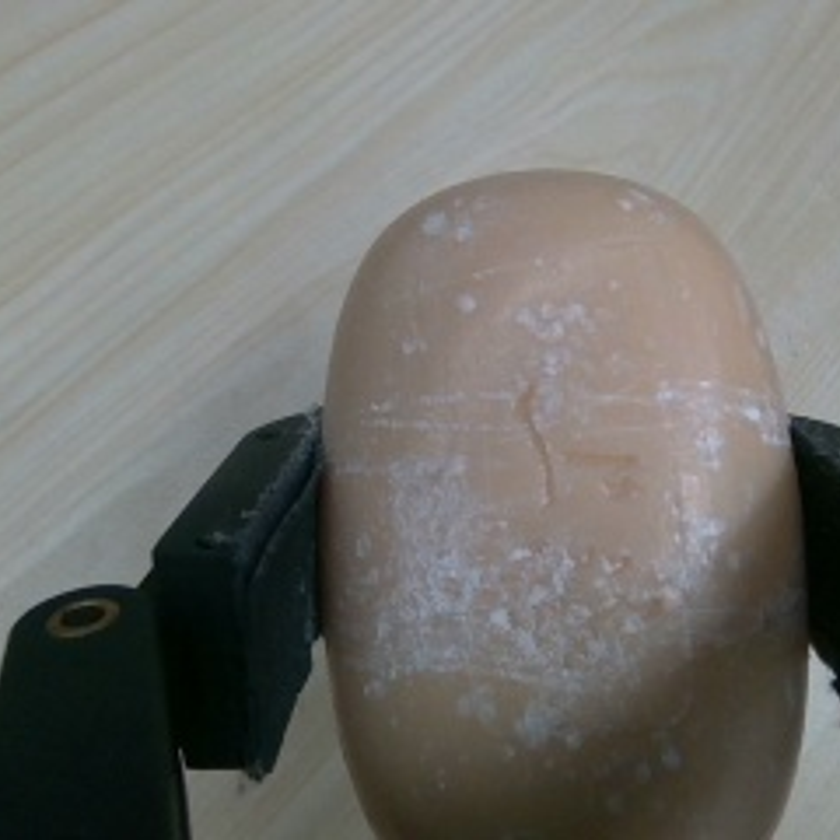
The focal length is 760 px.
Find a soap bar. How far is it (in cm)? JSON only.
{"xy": [565, 593], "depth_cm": 7.3}
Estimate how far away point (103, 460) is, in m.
0.17
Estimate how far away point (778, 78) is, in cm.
22.7
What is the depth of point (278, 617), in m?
0.07
